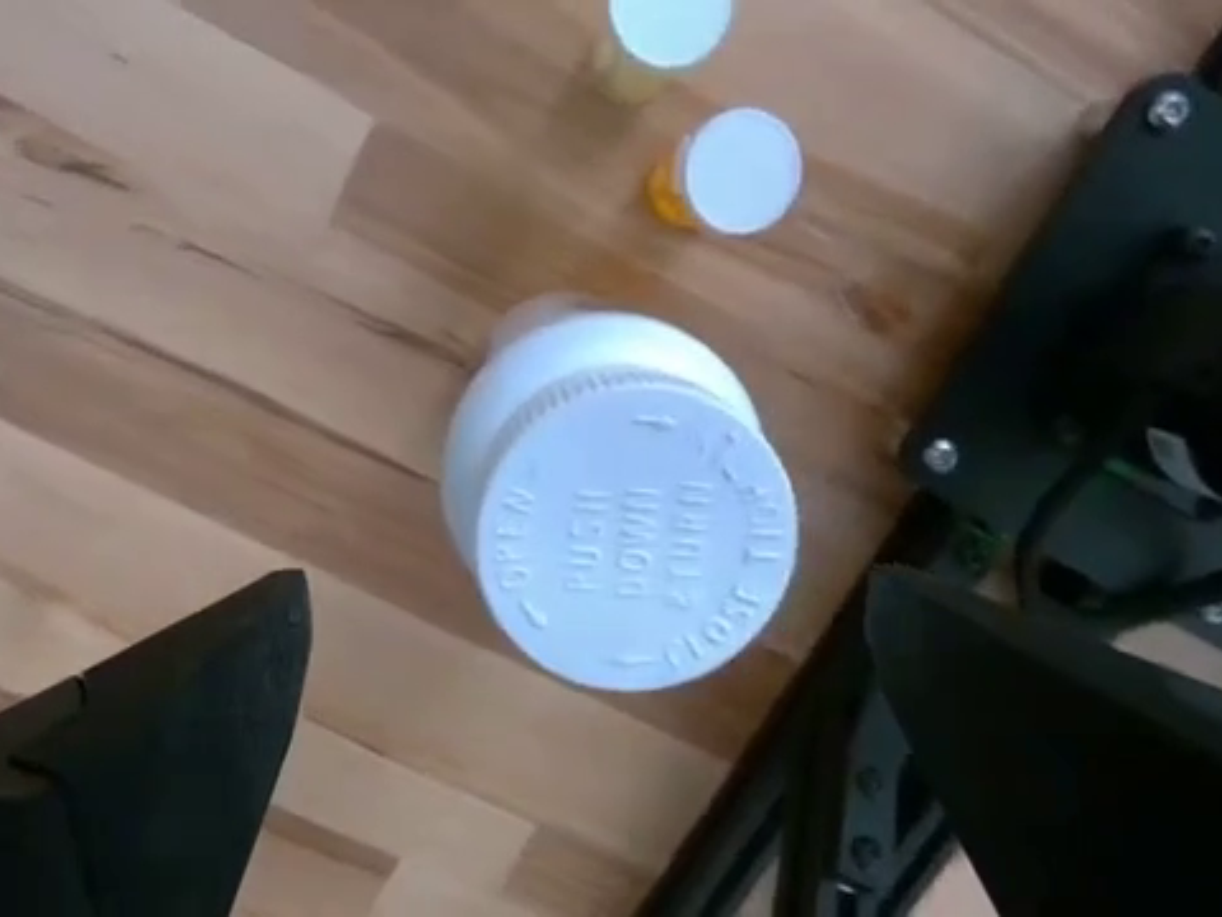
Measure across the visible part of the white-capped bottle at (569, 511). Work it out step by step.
Actual span ≈ 4.9 cm
Endpoints: (467, 563), (758, 417)
Span in the image = sqrt((758 - 467)^2 + (563 - 417)^2) = 326 px
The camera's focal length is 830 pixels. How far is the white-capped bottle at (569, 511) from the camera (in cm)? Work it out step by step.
Depth = focal length * actual span / span in the image = 830 * 4.9 / 326 = 12.5 cm
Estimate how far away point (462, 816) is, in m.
0.277
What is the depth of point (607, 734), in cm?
26.6
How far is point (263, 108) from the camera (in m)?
0.228
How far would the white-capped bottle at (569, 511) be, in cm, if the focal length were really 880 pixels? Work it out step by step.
Depth = focal length * actual span / span in the image = 880 * 4.9 / 326 = 13.2 cm
